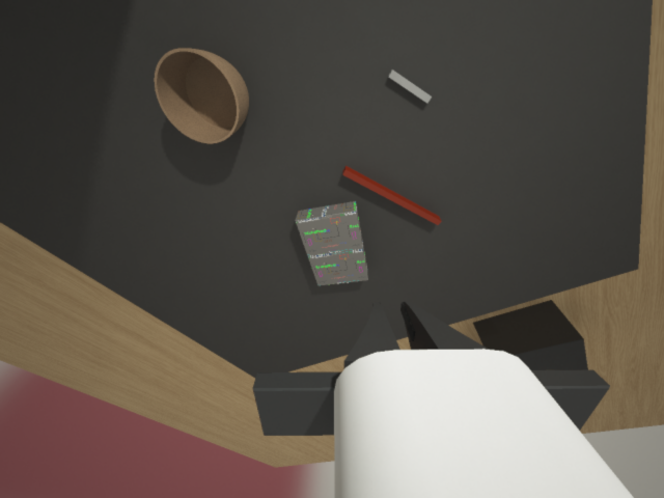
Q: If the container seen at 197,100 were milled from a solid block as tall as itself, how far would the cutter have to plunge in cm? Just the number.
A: 5
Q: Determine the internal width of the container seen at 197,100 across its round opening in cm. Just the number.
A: 9
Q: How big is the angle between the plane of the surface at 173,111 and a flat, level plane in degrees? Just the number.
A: 88
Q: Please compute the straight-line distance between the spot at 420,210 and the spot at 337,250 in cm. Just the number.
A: 16
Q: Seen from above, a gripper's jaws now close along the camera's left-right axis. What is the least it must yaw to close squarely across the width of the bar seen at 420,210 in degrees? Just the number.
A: 67
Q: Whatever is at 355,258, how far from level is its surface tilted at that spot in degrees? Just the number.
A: 0
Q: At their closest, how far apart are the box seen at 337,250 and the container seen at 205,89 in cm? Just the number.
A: 15
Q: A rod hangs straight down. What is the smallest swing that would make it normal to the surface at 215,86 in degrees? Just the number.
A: 0
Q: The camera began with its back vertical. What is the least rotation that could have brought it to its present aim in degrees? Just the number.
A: 52
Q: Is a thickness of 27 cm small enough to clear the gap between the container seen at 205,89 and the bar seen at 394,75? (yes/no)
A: no
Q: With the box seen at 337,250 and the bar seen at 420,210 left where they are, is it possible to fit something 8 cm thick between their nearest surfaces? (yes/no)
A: no
